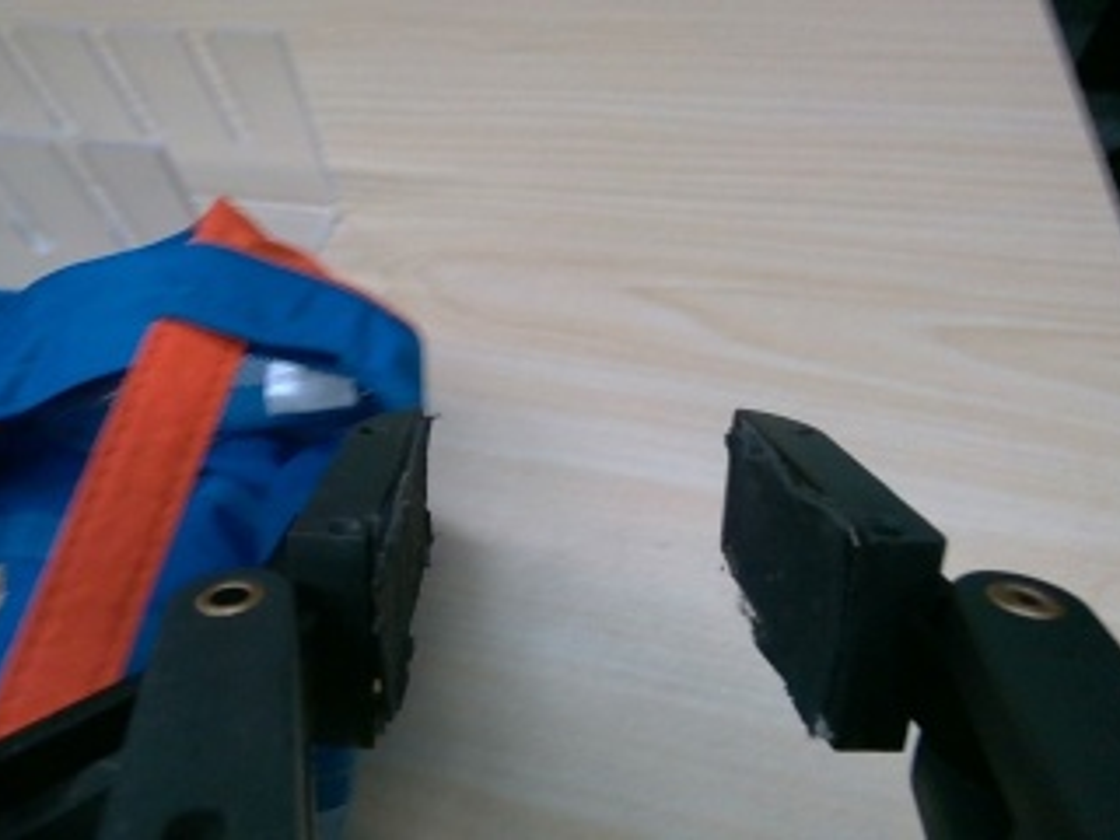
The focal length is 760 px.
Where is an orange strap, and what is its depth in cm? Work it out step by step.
Location: (82, 624)
Opposite edges: (67, 518), (161, 557)
Span in pixels = sqrt((161 - 67)^2 + (557 - 518)^2) = 102 px
Actual span ≈ 1.4 cm
Distance from the camera = focal length * actual span / span in pixels = 760 * 1.4 / 102 = 10.4 cm
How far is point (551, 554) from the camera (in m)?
0.185
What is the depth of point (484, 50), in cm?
34.9
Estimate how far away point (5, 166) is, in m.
0.213
